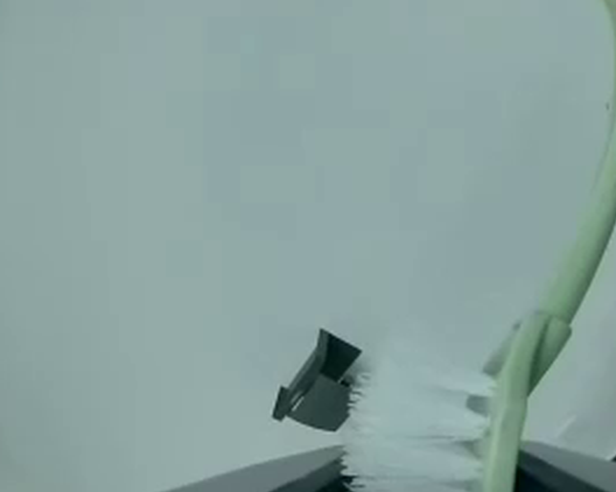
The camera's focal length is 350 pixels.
The surface at (x=339, y=59) — depth? (in inches)
21.9 in

Determine whether the surface at (x=465, y=430) is positioned farther from the camera than the surface at (x=108, y=215). True or false?
false

From the camera's point of view, is the surface at (x=309, y=304) more than 60 in away? True or false?
false

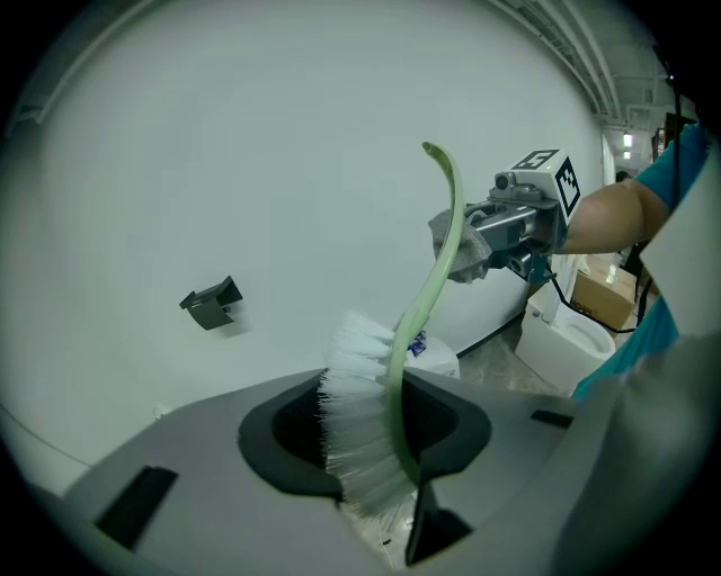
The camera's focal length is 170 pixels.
The surface at (x=492, y=209) — depth? (in inches)
6.6 in

Determine whether the surface at (x=358, y=401) is positioned farther from the camera than the surface at (x=274, y=181). True or false?
false

From the camera's point of view, is the surface at (x=246, y=360) more than 60 in away? True or false?
false

